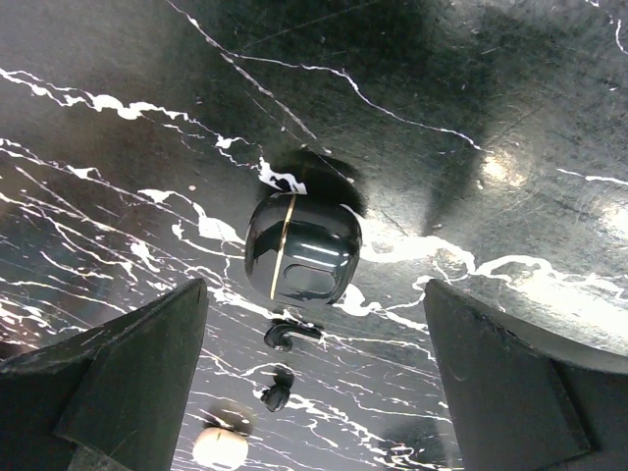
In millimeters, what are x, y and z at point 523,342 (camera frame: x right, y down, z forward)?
(45, 23, 83)

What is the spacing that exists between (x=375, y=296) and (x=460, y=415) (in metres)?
0.078

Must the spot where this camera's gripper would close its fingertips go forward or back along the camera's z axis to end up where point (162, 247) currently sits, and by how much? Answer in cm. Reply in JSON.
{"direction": "forward", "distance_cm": 3.9}

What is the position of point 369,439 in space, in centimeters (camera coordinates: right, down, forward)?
(4.0, 15.5, 29.6)

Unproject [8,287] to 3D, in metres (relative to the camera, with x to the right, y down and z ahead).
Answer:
(-0.195, 0.030, 0.239)

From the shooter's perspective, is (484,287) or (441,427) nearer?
(484,287)

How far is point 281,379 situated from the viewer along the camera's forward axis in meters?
0.256

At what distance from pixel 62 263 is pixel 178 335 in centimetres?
13.7

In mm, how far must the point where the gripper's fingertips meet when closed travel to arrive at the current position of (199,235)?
64

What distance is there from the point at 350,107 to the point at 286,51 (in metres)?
0.026

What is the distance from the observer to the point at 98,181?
0.545ft

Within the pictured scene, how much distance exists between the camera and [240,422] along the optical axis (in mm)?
319

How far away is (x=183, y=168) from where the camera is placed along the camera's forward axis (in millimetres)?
153

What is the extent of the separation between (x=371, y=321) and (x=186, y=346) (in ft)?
0.333

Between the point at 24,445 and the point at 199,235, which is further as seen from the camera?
the point at 199,235

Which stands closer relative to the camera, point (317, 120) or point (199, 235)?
point (317, 120)

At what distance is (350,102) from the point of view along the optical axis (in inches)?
4.90

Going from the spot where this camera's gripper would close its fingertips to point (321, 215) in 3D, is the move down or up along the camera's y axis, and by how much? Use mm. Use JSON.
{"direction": "up", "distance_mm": 28}

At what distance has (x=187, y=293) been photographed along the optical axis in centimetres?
12.8

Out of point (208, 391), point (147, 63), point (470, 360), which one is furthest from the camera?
point (208, 391)

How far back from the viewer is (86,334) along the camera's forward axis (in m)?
0.094

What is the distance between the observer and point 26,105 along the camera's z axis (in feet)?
0.480

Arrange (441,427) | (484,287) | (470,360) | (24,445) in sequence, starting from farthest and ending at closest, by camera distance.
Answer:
1. (441,427)
2. (484,287)
3. (470,360)
4. (24,445)

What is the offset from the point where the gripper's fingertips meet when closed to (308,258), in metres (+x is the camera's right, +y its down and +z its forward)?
(-0.002, -0.012, -0.007)

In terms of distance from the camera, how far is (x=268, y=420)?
0.306 meters

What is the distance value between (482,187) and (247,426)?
28.1cm

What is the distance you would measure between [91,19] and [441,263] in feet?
0.505
